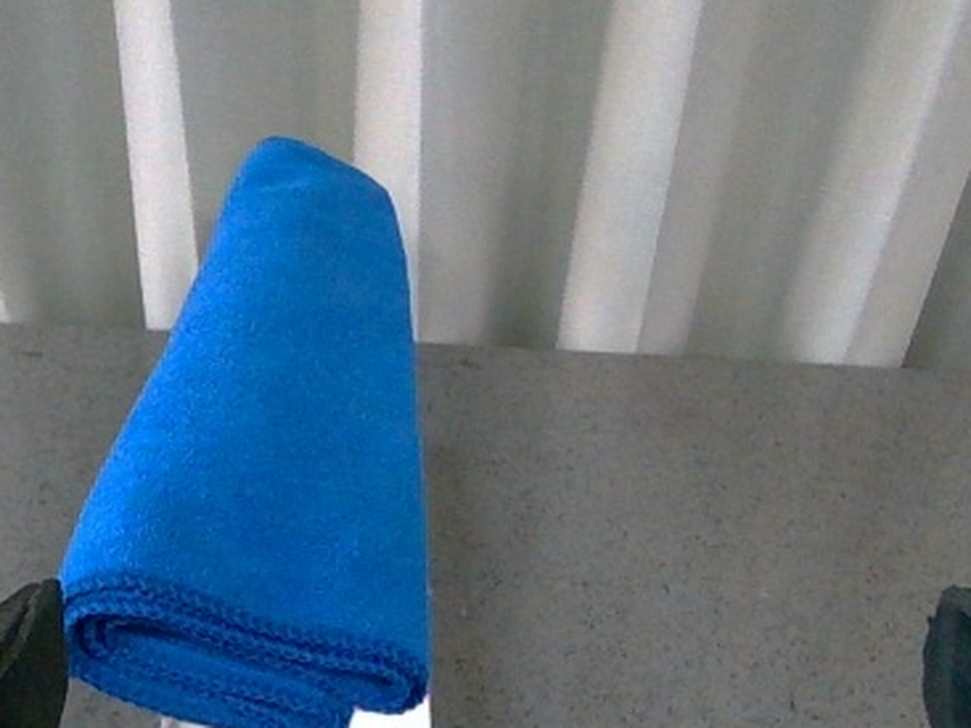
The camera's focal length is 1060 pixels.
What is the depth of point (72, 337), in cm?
70.6
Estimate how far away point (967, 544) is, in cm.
55.4
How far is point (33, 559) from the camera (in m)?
0.512
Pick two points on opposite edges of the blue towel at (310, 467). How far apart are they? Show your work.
Real size ~ 10.5 cm
Edge pixels: (143, 390), (424, 520)
Size in the image = sqrt((424 - 143)**2 + (520 - 390)**2) = 310 px
